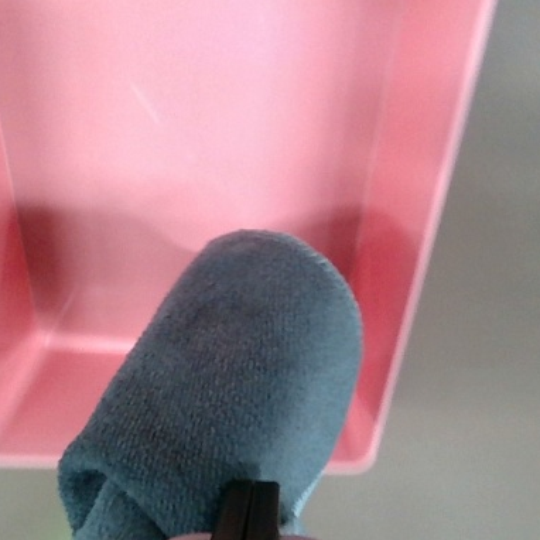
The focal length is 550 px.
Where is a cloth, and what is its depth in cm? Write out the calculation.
Pixel: (233, 388)
Endpoints: (126, 357), (315, 480)
Size in the image = √((315 − 126)² + (480 − 357)²) = 225 px
Real size ≈ 7.7 cm
Distance = focal length × real size / size in the image = 550 × 7.7 / 225 = 18.8 cm
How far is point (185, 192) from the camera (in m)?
0.341
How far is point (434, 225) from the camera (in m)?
0.258
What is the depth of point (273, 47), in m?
0.299
